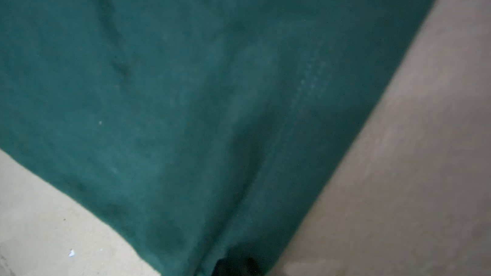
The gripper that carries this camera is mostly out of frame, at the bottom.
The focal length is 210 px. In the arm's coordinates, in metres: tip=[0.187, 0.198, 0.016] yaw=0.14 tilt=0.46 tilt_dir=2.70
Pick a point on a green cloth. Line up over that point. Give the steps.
Green cloth: at (184, 99)
Spot straight below the gripper: (235, 269)
Gap right in the image ≈ -0.017 m
Gap up in the image ≈ 0.074 m
Image right, in the arm's axes = (cos(yaw), sin(yaw)) = (cos(0.14), sin(0.14)) = (0.990, 0.140)
Image up, in the arm's axes = (-sin(yaw), cos(yaw)) = (-0.140, 0.990)
Move = gap right × image right + gap up × image up = -0.017 × (0.990, 0.140) + 0.074 × (-0.140, 0.990) = (-0.027, 0.071) m
Goal = tip + move = (0.187, 0.198) + (-0.027, 0.071) = (0.160, 0.269) m
Distance to move = √((-0.027)² + 0.071²) = 0.076 m
Lined up before moving (within 0.02 m)? 0.076 ≥ 0.02, so no
